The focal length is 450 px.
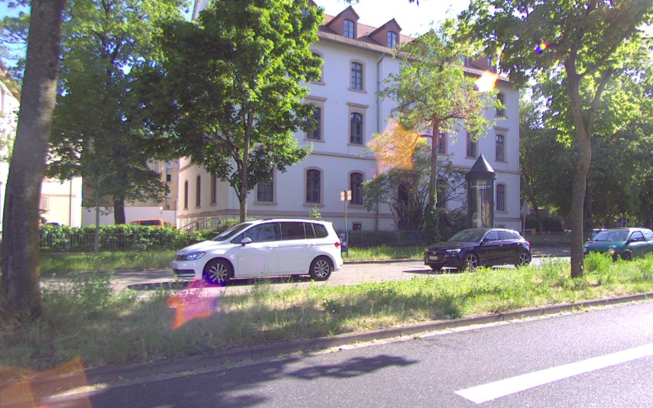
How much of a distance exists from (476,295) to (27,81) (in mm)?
6885

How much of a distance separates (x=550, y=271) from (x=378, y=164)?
22.9 metres

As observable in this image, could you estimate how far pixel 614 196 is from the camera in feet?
141

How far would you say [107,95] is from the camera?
14548mm

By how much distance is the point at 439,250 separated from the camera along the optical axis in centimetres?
1479

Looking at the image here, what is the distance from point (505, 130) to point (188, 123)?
31295 millimetres

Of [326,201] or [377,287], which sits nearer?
[377,287]

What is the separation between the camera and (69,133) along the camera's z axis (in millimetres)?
15201

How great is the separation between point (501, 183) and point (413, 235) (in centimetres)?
1512

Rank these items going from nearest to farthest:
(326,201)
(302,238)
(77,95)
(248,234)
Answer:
(248,234), (302,238), (77,95), (326,201)

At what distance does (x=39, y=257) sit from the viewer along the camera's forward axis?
15.5ft

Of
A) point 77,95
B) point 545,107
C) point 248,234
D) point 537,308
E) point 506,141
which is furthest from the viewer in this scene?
point 506,141

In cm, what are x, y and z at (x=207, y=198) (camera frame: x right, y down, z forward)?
(-835, -39, 3133)

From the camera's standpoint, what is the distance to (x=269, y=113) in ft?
73.3

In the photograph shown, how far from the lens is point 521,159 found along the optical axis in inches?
1663

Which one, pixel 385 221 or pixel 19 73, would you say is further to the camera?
pixel 385 221

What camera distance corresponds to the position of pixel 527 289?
7862mm

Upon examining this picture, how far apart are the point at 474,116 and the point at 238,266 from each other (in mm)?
14094

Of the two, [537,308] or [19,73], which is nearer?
[19,73]

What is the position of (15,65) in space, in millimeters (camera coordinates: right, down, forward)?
(-3127, -1334, 4476)

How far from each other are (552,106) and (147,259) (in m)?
13.4

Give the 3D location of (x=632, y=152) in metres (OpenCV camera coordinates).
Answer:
(26.58, -4.29, 39.81)

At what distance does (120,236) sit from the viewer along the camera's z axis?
21396mm
